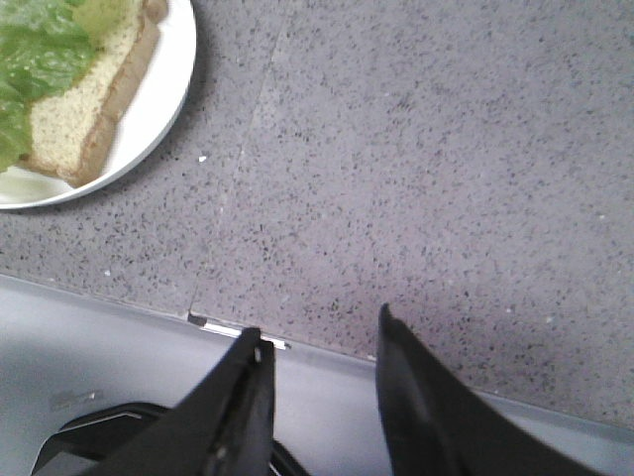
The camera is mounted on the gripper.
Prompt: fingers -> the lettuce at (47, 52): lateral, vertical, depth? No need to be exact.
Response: 14 cm left, then 7 cm up, then 17 cm forward

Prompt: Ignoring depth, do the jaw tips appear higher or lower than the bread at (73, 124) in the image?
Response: lower

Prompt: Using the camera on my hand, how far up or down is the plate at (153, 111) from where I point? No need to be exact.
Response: 4 cm up

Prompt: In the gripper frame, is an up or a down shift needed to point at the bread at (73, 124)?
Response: up

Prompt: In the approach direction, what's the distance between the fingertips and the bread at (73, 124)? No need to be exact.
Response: 16 cm

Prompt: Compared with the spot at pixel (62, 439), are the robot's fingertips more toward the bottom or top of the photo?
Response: top

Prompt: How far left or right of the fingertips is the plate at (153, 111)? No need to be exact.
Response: 9 cm left

